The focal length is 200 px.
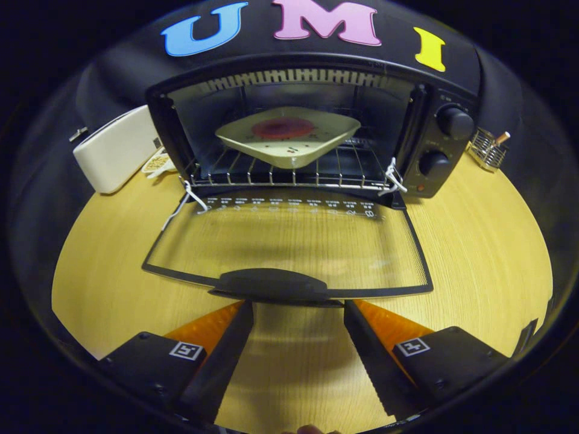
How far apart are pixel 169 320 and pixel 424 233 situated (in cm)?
32.9

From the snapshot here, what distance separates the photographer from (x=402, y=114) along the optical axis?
0.480 feet

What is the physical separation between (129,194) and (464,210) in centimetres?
61.4

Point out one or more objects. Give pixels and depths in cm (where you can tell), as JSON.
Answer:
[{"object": "white rectangular appliance", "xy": [114, 154]}, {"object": "small wire holder", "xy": [487, 150]}, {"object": "wire rack", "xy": [241, 175]}, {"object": "pale square plate", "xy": [289, 147]}, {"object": "black toaster oven", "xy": [440, 150], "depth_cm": 15.4}]

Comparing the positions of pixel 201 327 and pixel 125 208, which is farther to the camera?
pixel 125 208

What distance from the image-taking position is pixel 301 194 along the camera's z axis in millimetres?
261

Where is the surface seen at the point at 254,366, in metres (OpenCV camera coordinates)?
(-0.034, 0.157, 0.128)

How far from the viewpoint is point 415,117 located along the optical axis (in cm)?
13.4

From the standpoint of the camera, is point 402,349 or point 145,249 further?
point 145,249

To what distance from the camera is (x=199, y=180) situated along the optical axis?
22.9 centimetres

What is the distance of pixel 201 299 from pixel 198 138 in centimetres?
21.7

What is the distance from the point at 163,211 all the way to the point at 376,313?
0.307m

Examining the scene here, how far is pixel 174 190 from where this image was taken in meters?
0.288

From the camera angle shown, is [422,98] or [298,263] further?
[298,263]

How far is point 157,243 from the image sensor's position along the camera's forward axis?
221 millimetres

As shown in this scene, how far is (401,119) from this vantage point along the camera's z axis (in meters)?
0.151

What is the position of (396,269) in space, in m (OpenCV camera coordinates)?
(0.115, 0.063, 0.183)

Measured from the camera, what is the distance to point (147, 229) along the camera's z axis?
23.9cm
